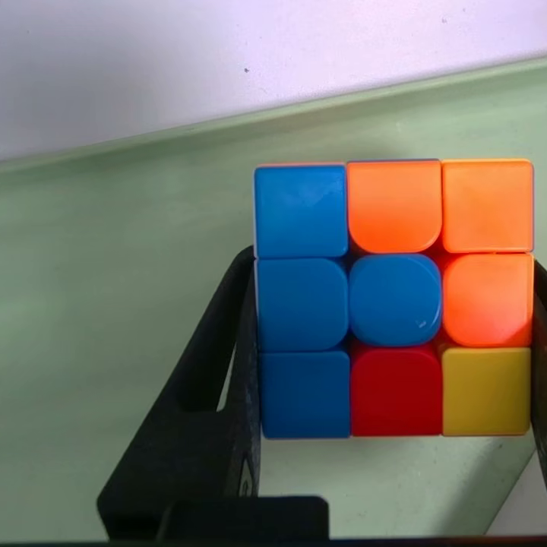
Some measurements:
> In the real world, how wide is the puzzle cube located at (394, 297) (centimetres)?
6.4 cm
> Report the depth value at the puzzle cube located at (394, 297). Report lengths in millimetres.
113 mm
